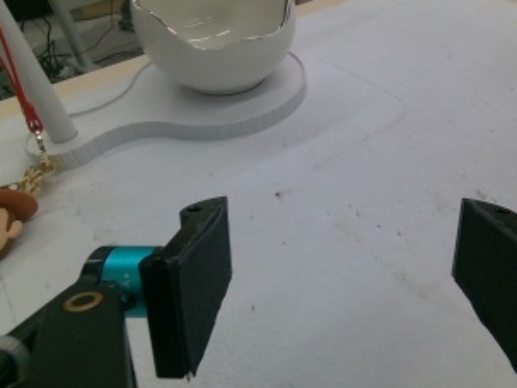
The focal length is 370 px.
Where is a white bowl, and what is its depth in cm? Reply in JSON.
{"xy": [210, 29], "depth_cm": 35.7}
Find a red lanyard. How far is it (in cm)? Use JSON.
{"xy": [34, 123], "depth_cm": 25.3}
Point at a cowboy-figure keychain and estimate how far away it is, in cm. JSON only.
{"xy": [4, 207], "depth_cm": 23.3}
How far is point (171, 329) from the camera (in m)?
0.073
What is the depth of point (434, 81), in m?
0.375
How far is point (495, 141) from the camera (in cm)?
30.8
